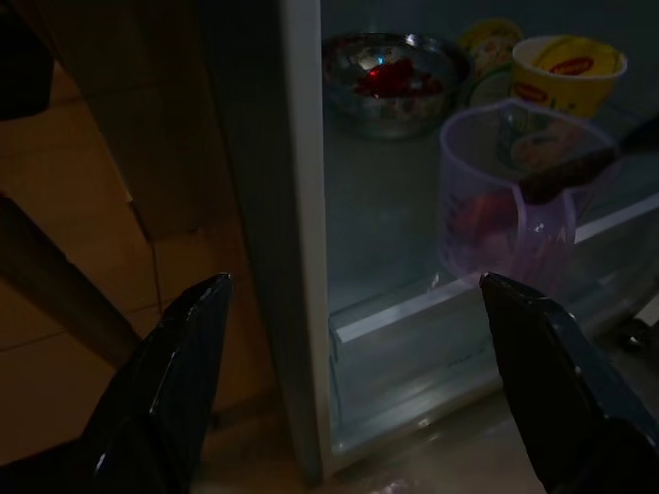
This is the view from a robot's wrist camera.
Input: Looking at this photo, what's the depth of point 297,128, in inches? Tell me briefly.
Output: Maybe 5.8 inches.
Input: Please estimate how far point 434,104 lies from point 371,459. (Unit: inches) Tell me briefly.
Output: About 18.4 inches, straight-line.
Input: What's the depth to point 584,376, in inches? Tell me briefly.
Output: About 2.7 inches from the camera.
